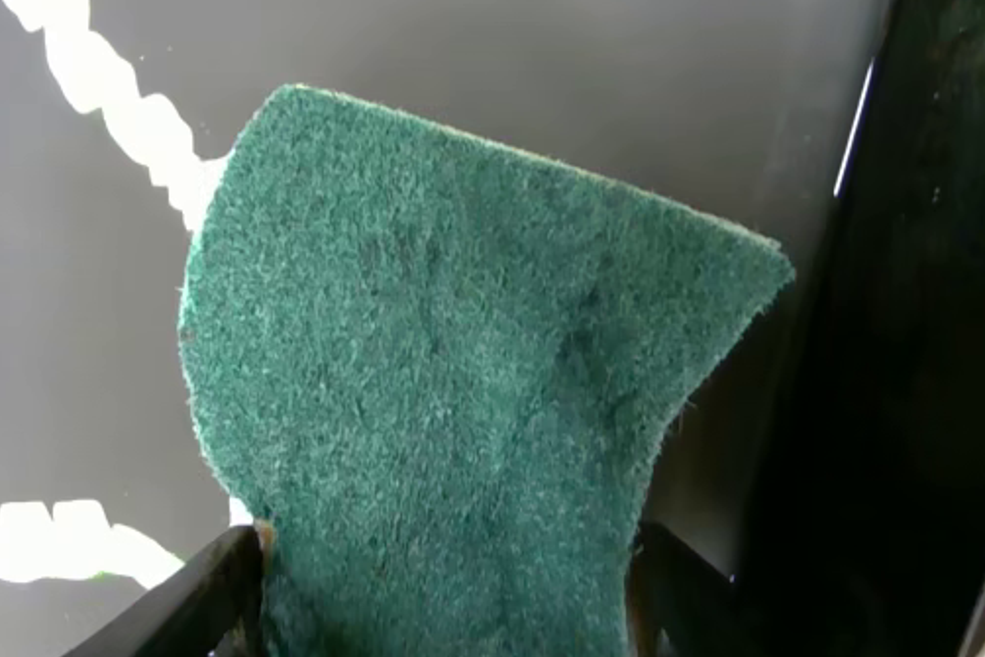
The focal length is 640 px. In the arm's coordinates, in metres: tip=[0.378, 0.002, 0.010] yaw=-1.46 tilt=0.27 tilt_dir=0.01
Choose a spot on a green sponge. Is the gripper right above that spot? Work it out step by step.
Green sponge: at (464, 314)
Where the gripper would land: (444, 558)
Gap right in the image ≈ 0.002 m
Gap up in the image ≈ 0.039 m
Image right, in the arm's axes = (cos(yaw), sin(yaw)) = (cos(-1.46), sin(-1.46)) = (0.111, -0.994)
Image up, in the arm's axes = (-sin(yaw), cos(yaw)) = (0.994, 0.111)
Move = gap right × image right + gap up × image up = 0.002 × (0.111, -0.994) + 0.039 × (0.994, 0.111) = (0.039, 0.002) m
Target = tip + move = (0.378, 0.002) + (0.039, 0.002) = (0.417, 0.004) m
Distance to move = √(0.039² + 0.002²) = 0.039 m
Lined up (within 0.02 m)? 0.039 ≥ 0.02, so no
